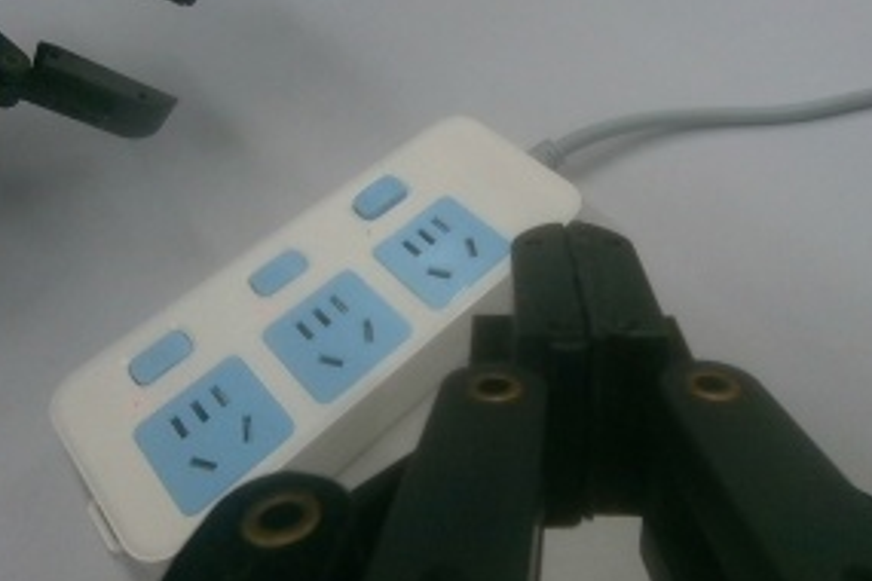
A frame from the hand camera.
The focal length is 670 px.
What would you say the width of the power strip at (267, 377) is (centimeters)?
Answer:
That'd be about 7.5cm.
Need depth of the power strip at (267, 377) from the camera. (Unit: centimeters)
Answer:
About 19.1cm.
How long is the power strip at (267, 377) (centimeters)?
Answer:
16.6cm or so.
